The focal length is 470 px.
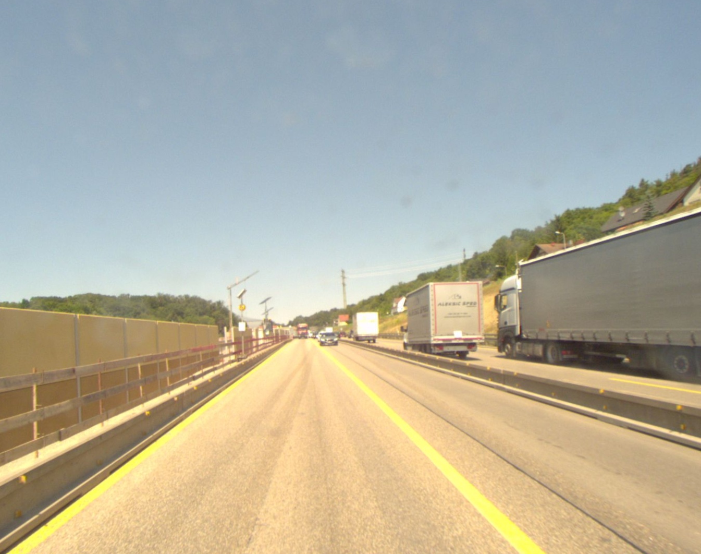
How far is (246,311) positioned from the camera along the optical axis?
75.2 ft

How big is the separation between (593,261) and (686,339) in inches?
164

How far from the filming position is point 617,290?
14294 millimetres

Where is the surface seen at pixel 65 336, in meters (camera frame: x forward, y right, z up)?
(16.29, -10.54, -2.17)

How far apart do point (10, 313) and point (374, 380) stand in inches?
448

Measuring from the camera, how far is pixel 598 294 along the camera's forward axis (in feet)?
49.6

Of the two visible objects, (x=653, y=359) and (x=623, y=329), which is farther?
(x=623, y=329)

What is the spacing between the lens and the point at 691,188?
75046 millimetres

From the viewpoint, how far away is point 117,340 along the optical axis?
20838 mm

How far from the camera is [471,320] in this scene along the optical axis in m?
20.0

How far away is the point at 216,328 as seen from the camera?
45034mm

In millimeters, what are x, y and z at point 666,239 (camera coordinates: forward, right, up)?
(12590, 7539, 817)

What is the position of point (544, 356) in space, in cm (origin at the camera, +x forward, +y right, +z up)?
(1817, 705, -302)

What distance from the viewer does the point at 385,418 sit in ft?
28.2

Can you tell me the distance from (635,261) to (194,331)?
3019cm

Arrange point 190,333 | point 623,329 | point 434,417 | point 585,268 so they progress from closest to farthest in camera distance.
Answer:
point 434,417 < point 623,329 < point 585,268 < point 190,333

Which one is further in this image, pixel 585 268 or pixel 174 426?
pixel 585 268

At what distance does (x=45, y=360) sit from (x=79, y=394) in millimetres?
2616

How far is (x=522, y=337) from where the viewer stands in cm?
2020

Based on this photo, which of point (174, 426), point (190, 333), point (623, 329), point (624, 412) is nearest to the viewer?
point (624, 412)

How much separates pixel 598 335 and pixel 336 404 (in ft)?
29.5

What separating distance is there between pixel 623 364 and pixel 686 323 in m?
4.87

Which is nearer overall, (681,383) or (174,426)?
(174,426)
